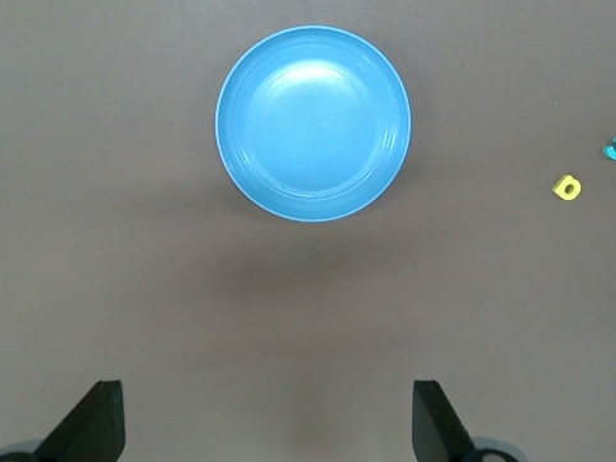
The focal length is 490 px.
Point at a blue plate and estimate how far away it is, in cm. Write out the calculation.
Location: (312, 114)
Endpoints: (216, 124), (410, 124)
Apparent size = 410 - 216 = 194 px
Physical size: about 19.7 cm
Depth = focal length * physical size / apparent size = 490 * 19.7 / 194 = 49.8 cm
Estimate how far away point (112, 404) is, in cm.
14.1
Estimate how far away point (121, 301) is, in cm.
56.3
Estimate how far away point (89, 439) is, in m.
0.126
